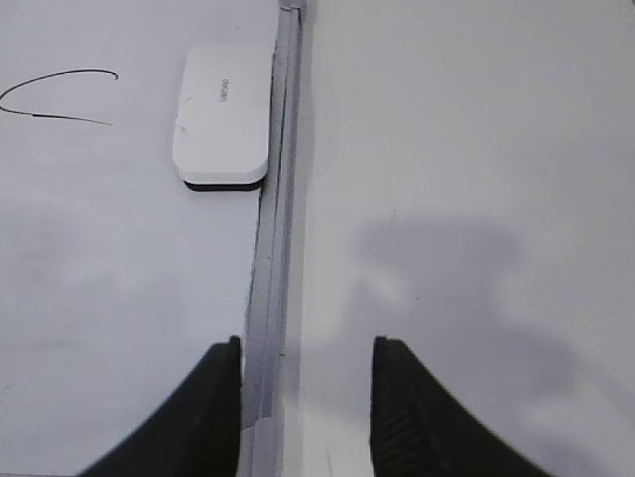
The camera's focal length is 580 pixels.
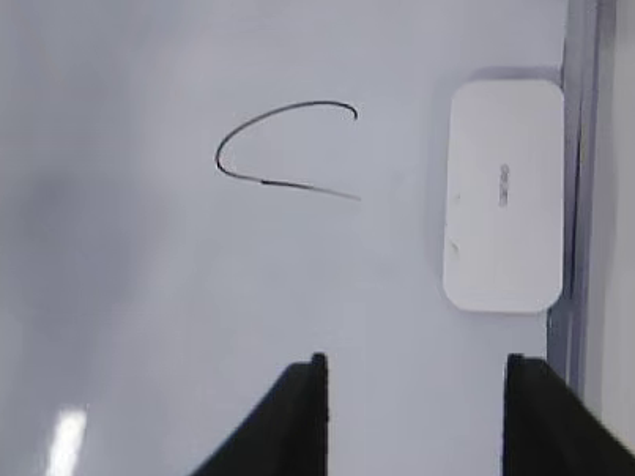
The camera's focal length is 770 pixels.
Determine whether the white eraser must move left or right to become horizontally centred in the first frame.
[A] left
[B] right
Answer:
B
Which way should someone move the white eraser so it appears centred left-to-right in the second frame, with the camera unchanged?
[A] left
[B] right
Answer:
A
